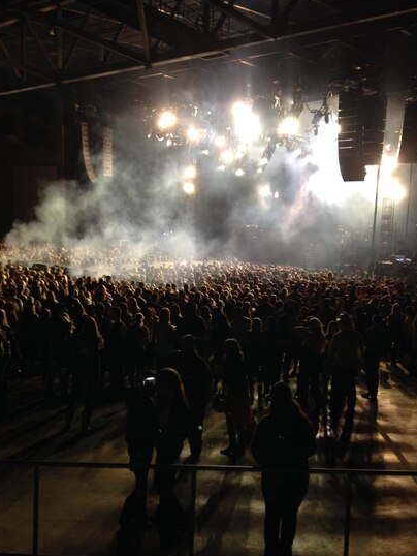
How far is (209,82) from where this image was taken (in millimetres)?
17557

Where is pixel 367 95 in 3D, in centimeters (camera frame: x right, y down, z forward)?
(401, -458, 1288)

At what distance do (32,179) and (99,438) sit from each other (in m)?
27.1

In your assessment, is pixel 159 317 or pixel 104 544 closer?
pixel 104 544

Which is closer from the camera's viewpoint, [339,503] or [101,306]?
[339,503]

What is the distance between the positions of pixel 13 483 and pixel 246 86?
14686 mm

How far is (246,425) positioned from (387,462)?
6.93ft

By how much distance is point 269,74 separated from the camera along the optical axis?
16790 millimetres

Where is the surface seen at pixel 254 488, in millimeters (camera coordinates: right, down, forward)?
(544, 2487, 6058)

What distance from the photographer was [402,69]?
1327cm

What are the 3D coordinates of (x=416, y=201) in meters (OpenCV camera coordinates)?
(14.25, -5.27, 34.97)

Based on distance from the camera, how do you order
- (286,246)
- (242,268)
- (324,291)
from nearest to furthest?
(324,291)
(242,268)
(286,246)

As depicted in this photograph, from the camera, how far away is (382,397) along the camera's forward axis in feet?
33.5

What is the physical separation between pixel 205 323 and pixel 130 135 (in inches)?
956

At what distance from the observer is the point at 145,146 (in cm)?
3385

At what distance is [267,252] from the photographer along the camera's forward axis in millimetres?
41887

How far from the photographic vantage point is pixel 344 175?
43.9ft

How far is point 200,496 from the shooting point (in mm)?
5842

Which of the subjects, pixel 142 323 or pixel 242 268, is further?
pixel 242 268

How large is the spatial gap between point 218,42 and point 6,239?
81.7 feet

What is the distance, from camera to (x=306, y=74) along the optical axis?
15.9m

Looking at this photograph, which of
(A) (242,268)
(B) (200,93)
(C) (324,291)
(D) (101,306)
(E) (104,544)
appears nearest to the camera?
(E) (104,544)

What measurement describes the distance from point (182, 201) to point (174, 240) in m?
2.93
